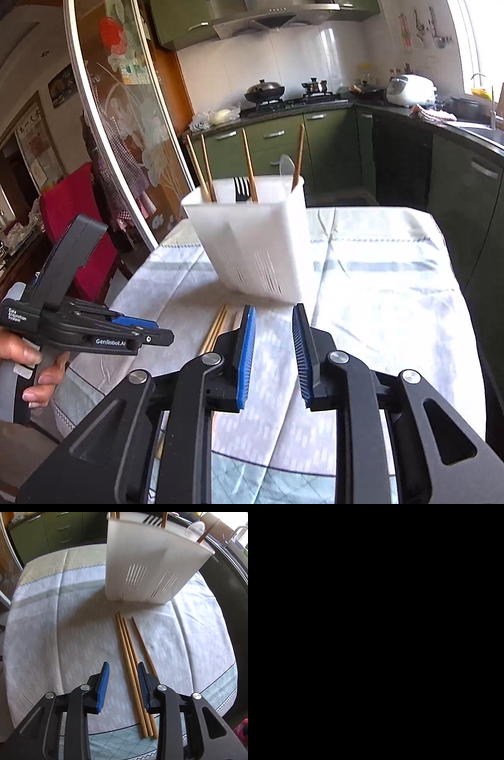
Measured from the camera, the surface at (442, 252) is 11.8 inches away.
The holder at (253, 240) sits 10.3 inches from the camera.
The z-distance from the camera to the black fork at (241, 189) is 11.8 inches.
